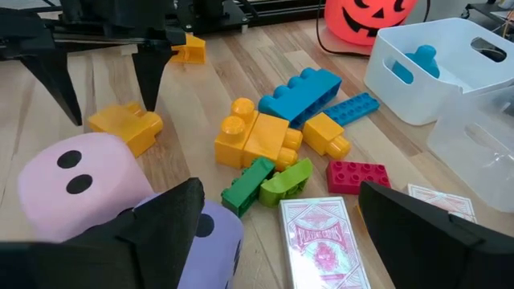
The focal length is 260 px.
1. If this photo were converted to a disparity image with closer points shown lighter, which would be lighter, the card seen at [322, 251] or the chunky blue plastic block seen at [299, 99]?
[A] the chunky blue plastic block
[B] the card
B
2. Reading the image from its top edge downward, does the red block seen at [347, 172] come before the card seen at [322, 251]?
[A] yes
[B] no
A
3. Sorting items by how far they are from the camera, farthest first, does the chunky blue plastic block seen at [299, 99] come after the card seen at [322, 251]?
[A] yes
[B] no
B
